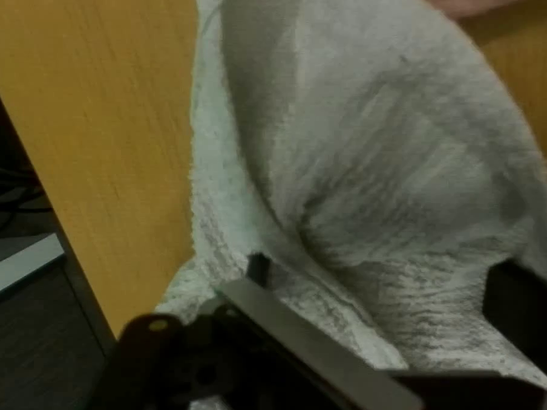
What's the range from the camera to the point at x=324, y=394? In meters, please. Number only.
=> 0.083
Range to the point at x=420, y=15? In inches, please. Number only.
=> 4.9
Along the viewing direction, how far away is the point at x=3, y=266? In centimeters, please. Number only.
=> 154.0
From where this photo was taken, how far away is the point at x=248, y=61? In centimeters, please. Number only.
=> 15.1
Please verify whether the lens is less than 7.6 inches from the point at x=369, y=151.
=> Yes.
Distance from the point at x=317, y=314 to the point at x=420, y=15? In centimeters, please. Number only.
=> 10.7
